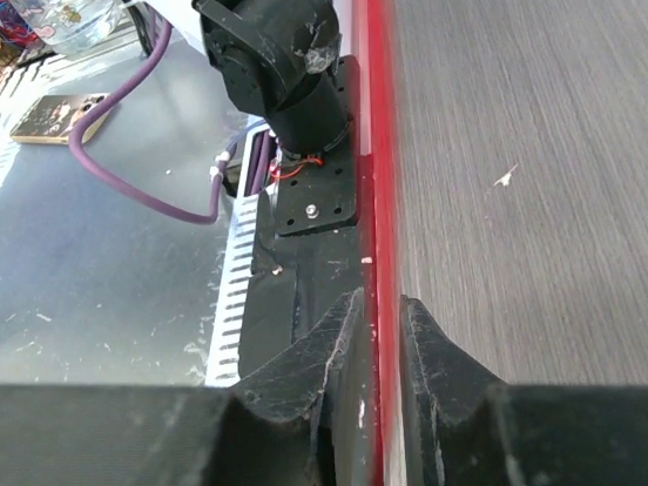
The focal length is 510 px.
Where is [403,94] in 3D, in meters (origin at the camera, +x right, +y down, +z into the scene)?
(0.071, -0.131, 0.445)

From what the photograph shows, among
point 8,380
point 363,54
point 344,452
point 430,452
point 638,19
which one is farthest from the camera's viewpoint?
point 363,54

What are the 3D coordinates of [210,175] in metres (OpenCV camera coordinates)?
(-0.104, -0.063, 0.492)

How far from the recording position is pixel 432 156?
0.391 m

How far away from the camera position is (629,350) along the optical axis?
0.841 ft

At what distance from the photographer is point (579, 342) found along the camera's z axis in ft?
0.887

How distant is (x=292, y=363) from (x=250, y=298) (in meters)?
0.298

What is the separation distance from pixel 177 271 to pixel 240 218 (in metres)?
0.067

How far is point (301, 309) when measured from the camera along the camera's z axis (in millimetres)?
365

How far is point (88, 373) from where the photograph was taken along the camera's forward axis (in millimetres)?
417

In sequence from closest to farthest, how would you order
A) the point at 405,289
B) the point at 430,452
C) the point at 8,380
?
the point at 430,452, the point at 405,289, the point at 8,380

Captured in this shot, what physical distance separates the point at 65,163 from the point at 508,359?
54.1 cm

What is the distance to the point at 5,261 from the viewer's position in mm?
554

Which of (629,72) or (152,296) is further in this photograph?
(152,296)

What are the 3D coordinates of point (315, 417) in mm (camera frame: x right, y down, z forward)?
(-1, 23, 67)

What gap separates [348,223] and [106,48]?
0.547 m

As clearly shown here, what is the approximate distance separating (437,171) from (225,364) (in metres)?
0.209

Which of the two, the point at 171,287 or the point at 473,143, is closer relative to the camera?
the point at 473,143

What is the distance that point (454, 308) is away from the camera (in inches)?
12.40

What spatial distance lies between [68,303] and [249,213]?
0.182 m

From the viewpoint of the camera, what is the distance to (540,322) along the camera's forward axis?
0.937ft

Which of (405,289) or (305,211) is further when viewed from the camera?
(305,211)

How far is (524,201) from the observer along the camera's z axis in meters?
0.335
